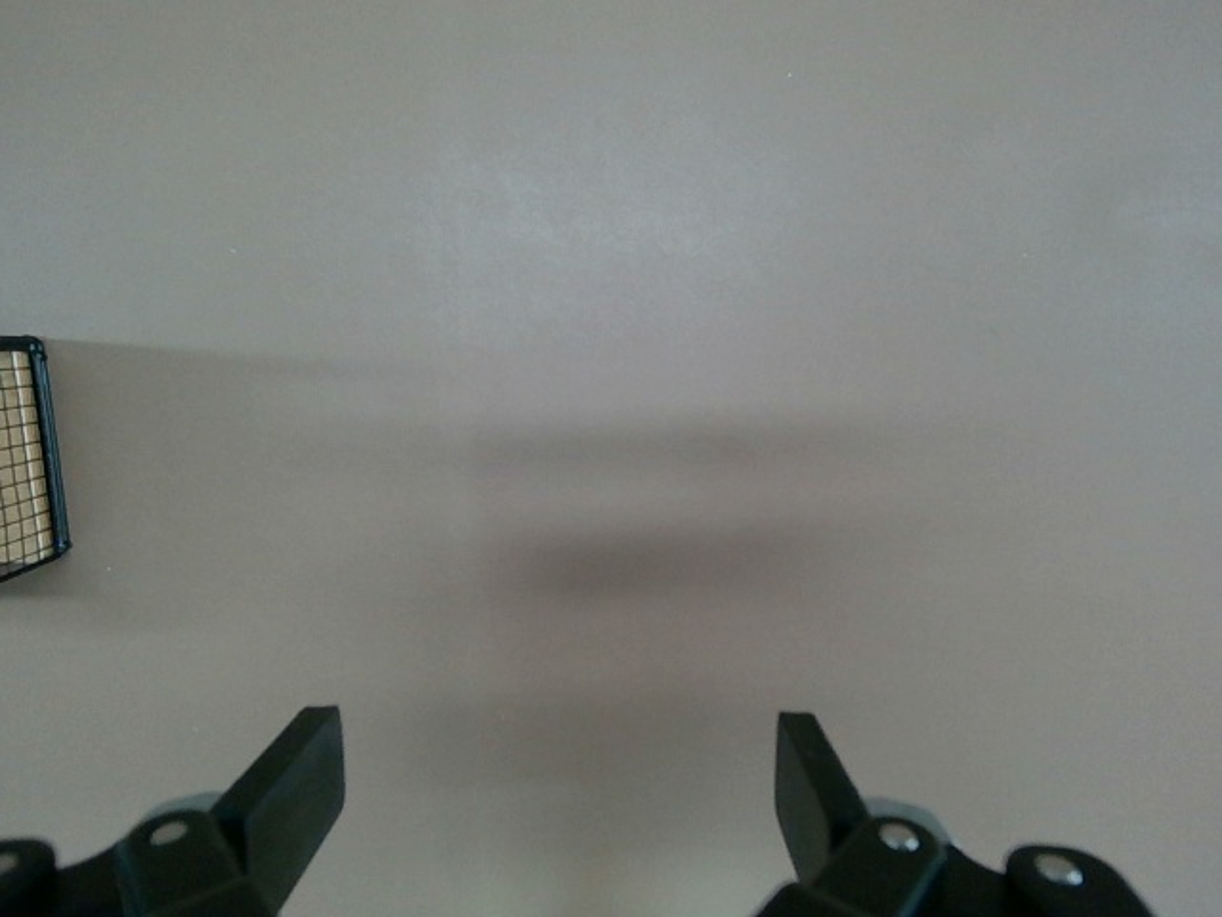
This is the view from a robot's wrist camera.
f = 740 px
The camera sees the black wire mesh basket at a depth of 514 mm.
